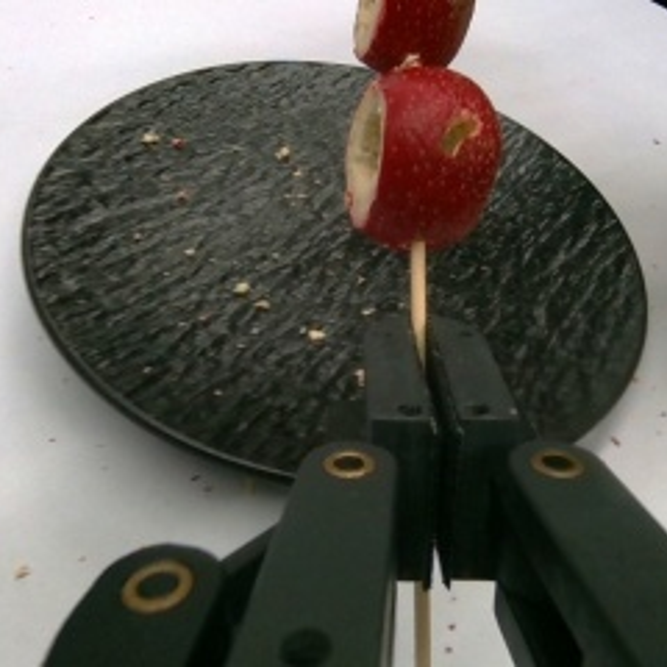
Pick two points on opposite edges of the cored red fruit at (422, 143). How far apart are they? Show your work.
Actual size ~ 2.7 cm
Edge pixels: (422, 68), (422, 240)
Apparent size = 240 - 68 = 172 px
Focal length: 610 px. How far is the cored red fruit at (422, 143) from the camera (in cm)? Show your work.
Distance from the camera = focal length * actual size / apparent size = 610 * 2.7 / 172 = 9.6 cm
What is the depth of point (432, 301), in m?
0.206
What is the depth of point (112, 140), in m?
0.218
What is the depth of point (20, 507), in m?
0.150
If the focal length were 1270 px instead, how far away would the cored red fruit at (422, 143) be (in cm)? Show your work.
Distance from the camera = focal length * actual size / apparent size = 1270 * 2.7 / 172 = 19.9 cm
